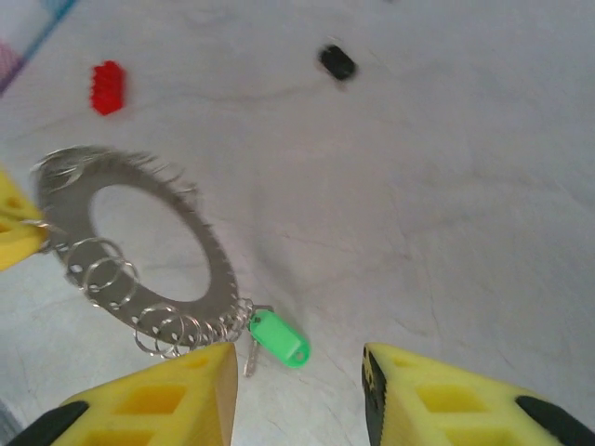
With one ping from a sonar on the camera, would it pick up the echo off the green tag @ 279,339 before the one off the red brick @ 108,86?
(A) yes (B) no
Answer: A
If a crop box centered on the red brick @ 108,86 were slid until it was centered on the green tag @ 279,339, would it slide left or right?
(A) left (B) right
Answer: B
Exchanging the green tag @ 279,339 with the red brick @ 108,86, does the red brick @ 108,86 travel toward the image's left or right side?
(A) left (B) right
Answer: B
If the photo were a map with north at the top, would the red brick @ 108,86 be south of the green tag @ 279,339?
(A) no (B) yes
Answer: A
